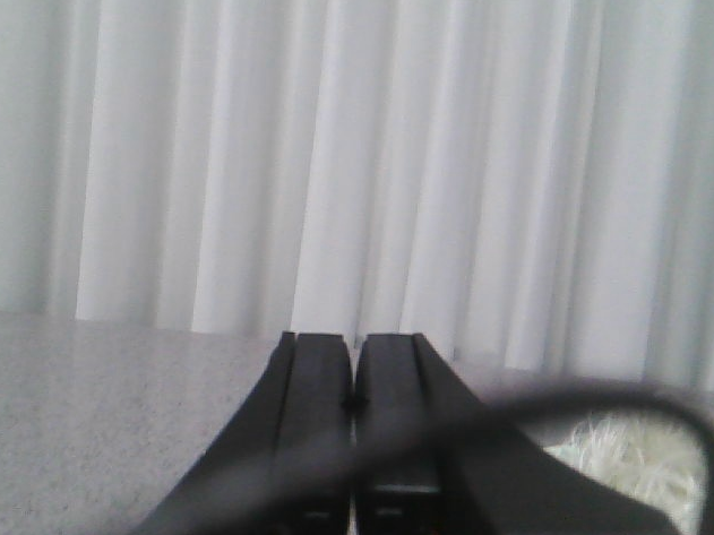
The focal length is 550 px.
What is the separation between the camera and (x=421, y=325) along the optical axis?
75.4 centimetres

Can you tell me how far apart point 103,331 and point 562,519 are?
0.760 m

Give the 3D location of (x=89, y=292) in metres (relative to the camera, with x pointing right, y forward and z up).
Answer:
(-0.369, 0.774, -0.034)

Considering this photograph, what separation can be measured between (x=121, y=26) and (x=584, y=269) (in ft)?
2.305

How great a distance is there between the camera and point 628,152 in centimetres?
72.4

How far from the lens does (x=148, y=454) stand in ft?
1.366

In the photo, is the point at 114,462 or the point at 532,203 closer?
the point at 114,462

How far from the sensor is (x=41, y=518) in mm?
329

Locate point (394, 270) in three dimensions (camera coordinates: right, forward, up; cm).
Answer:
(5.2, 76.9, -0.5)

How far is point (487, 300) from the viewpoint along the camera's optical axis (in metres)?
0.772

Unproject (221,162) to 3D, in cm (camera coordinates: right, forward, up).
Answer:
(-18.2, 73.8, 14.1)

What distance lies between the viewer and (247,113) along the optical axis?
0.738 metres

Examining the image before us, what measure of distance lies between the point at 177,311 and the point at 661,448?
63.3 cm

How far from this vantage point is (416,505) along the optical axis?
78mm

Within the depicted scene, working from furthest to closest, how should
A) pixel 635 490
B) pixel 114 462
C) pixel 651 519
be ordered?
pixel 114 462 > pixel 635 490 > pixel 651 519

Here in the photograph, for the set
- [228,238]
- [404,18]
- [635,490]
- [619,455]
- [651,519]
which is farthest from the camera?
[228,238]

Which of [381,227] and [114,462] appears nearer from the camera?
[114,462]

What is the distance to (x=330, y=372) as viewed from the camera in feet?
0.330

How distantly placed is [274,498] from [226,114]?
716 millimetres

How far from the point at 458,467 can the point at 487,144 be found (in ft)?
2.329

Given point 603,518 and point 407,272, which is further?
point 407,272

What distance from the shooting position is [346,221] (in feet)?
2.438

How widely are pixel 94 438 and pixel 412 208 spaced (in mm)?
467
